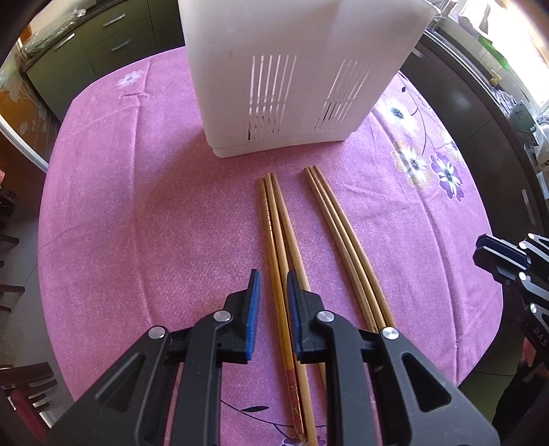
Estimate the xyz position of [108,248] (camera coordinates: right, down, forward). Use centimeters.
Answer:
(-13.5, 1.9, 13.5)

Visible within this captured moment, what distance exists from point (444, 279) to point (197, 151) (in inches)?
10.76

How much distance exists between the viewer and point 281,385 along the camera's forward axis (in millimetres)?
123

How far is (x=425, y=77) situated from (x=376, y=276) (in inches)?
26.32

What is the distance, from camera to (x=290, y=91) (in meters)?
0.109

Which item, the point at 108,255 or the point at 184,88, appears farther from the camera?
the point at 184,88

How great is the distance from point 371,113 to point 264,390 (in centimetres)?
29.9

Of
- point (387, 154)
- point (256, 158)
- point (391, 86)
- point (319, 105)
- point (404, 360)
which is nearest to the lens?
point (404, 360)

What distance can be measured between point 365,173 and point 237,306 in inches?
6.36

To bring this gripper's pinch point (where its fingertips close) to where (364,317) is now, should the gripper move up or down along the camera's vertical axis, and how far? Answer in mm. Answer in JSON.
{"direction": "down", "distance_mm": 38}

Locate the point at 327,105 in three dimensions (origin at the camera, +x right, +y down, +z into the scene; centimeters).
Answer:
(3.9, -8.5, 12.9)

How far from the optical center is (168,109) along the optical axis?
17.9cm

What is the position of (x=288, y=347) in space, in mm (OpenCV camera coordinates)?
(11, 86, 130)

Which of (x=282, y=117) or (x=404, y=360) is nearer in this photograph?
(x=404, y=360)

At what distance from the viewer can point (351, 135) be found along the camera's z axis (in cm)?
19.3

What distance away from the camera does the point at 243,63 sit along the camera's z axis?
0.081m

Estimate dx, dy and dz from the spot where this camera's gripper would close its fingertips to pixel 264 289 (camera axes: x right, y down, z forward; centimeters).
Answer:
(-0.6, 1.0, 1.2)

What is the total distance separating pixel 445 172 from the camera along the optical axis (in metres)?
0.203

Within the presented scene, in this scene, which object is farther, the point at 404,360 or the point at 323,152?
the point at 323,152

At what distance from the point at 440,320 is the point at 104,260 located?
12.51 inches

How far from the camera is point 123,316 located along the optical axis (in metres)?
0.122

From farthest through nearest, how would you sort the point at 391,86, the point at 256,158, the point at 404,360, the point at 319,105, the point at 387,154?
the point at 391,86 > the point at 387,154 > the point at 256,158 > the point at 319,105 > the point at 404,360

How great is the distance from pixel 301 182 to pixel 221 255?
0.281ft

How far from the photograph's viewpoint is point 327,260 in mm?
153

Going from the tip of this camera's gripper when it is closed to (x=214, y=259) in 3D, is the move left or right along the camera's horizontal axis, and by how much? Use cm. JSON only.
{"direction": "left", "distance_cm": 4.1}

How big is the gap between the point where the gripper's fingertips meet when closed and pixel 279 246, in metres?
0.027

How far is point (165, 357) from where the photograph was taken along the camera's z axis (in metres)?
0.055
